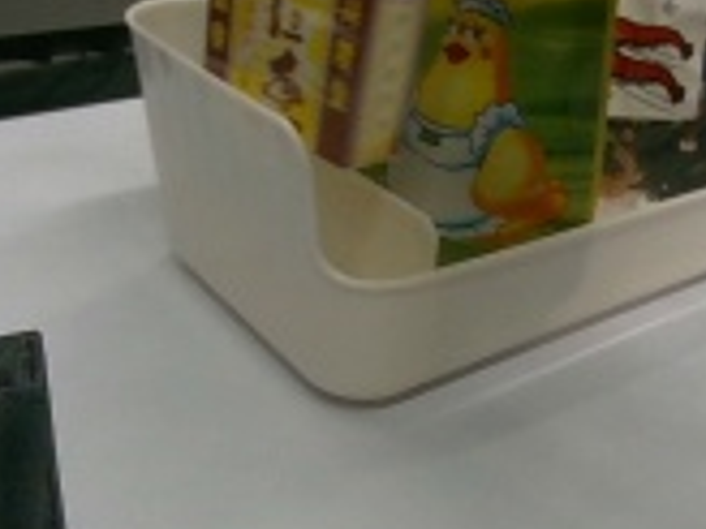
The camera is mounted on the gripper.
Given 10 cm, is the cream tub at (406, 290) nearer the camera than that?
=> no
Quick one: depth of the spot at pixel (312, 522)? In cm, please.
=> 25
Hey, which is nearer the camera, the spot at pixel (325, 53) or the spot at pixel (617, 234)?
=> spot at pixel (325, 53)
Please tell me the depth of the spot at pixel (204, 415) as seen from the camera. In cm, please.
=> 29
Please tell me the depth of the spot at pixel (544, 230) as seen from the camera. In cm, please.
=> 30
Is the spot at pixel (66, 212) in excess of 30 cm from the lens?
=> yes
